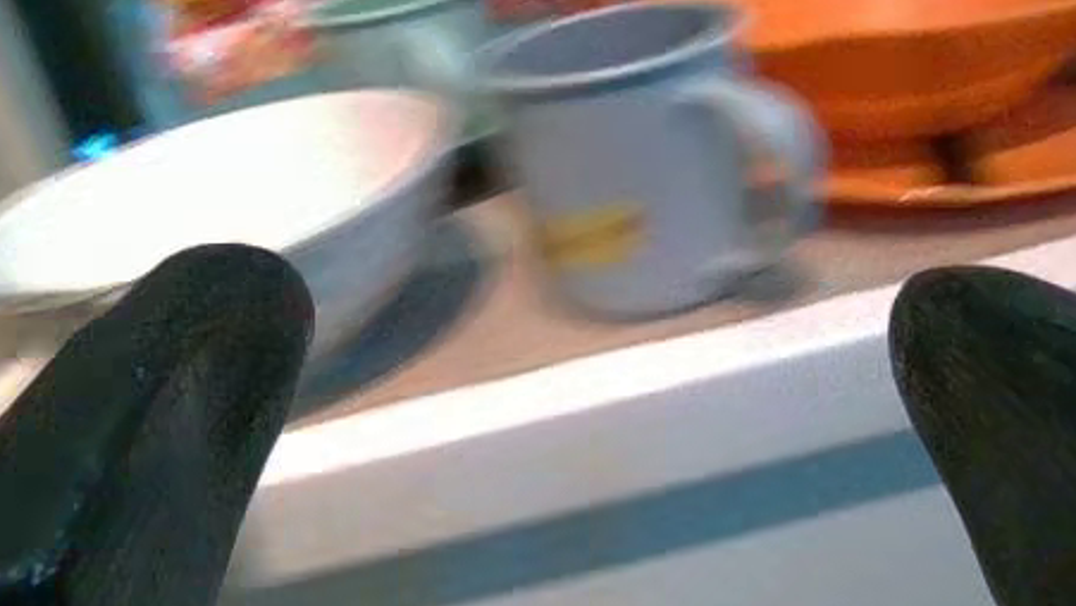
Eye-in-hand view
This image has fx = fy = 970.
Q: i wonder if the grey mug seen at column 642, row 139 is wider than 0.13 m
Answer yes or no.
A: no
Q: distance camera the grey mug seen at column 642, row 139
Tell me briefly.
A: The grey mug seen at column 642, row 139 sits about 0.262 m away.
